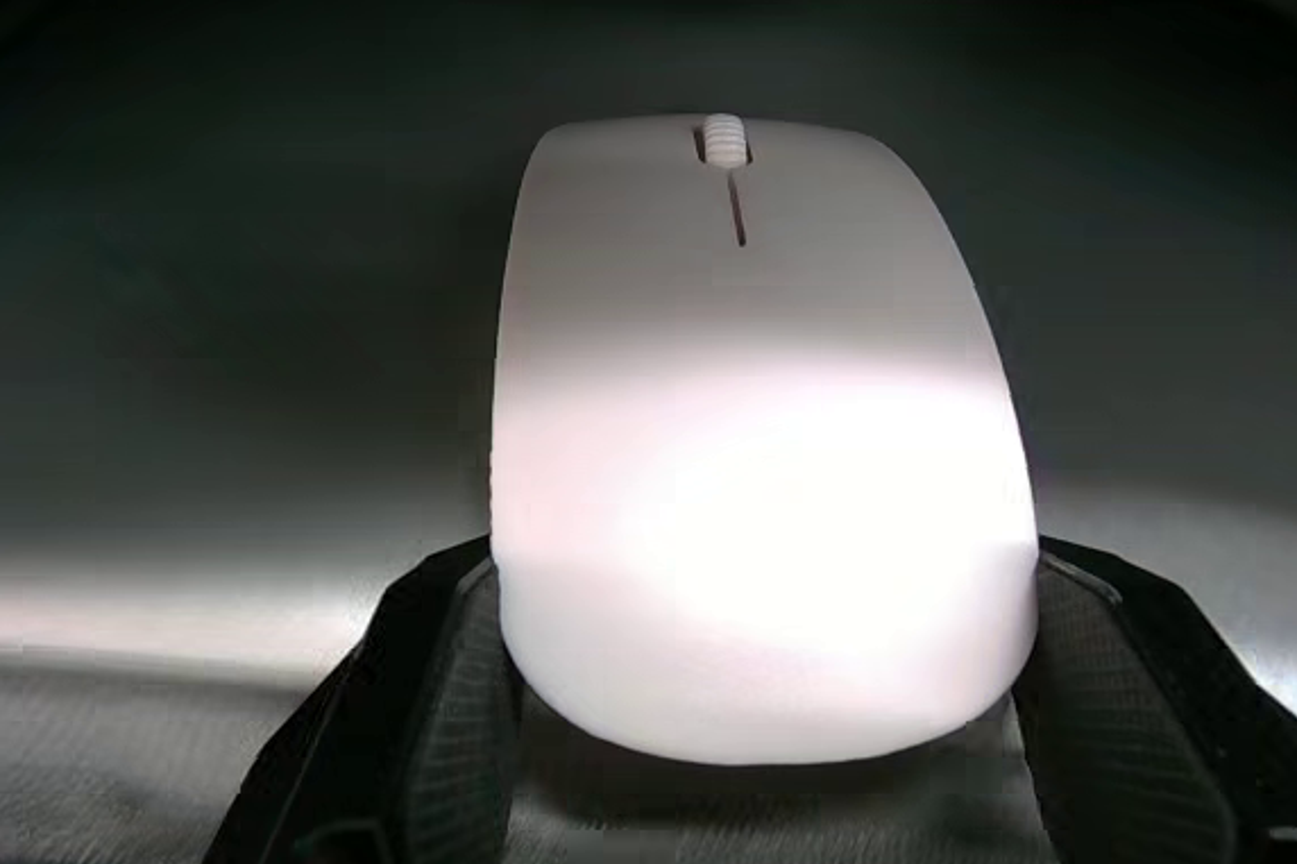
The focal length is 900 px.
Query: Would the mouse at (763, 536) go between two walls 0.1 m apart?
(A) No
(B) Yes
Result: B
